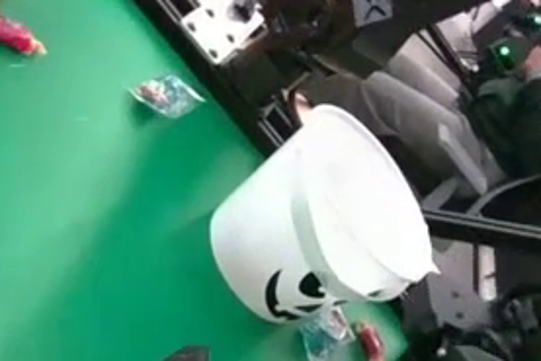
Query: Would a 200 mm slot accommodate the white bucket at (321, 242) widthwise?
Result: Yes.
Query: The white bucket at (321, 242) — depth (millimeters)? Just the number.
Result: 413
